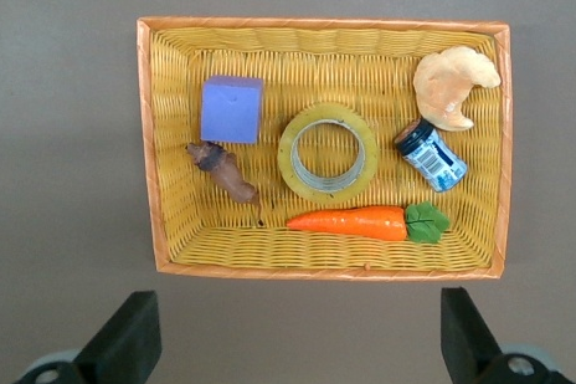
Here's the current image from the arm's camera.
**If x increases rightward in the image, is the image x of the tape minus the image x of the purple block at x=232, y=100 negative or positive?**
positive

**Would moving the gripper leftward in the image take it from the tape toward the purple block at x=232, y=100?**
yes

